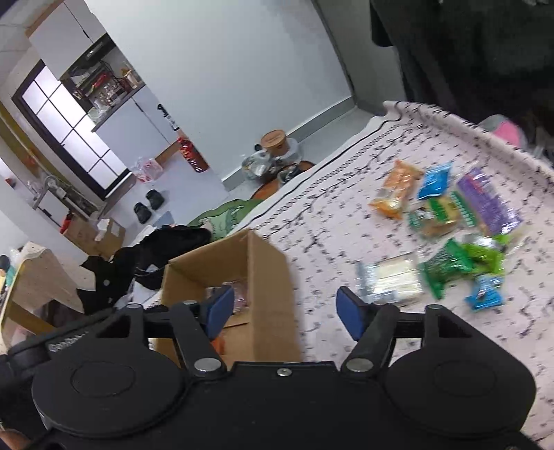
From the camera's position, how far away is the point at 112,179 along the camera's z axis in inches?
102.61

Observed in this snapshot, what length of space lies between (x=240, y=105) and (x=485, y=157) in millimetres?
1161

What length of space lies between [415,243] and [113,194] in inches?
126.45

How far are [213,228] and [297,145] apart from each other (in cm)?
60.4

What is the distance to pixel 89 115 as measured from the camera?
1873 mm

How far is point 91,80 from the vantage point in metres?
1.787

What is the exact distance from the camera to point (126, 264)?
1.264m

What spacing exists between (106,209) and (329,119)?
254.0cm

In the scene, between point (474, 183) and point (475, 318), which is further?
point (474, 183)

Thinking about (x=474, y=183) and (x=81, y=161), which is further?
(x=81, y=161)

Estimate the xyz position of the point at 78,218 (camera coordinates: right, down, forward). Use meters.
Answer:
(-1.563, -0.062, 1.499)

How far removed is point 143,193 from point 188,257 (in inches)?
83.20

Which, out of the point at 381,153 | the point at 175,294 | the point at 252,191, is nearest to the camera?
the point at 175,294

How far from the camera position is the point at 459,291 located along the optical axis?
23.5cm

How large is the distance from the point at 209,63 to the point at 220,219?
0.787m

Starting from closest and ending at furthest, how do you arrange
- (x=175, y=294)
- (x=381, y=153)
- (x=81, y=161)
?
(x=175, y=294), (x=381, y=153), (x=81, y=161)

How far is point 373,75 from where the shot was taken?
1.074 meters

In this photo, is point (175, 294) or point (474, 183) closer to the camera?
point (474, 183)

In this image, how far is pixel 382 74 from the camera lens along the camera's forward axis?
100.9cm

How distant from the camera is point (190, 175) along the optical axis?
1796mm

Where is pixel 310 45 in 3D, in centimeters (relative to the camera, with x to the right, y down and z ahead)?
(13.5, -95.0, 110.6)

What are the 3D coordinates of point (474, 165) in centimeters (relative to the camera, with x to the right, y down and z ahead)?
(27.7, -9.0, 29.6)

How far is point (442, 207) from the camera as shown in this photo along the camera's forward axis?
276 mm
